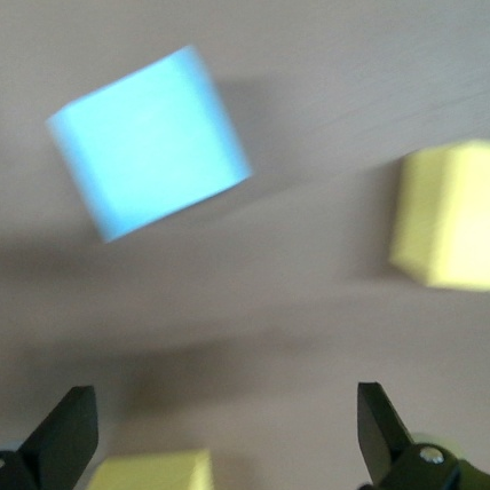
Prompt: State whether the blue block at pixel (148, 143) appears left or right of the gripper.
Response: Left.

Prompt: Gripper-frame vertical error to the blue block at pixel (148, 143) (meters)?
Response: Up by 0.093 m.

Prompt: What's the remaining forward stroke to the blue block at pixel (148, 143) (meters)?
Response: 0.034 m.

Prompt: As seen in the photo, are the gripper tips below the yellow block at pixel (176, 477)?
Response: No.

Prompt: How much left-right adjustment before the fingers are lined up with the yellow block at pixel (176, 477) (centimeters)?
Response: Left by 3.2 cm.

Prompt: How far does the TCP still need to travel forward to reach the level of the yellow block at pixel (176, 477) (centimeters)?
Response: 6.4 cm.

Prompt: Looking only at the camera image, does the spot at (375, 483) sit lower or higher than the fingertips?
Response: Lower.

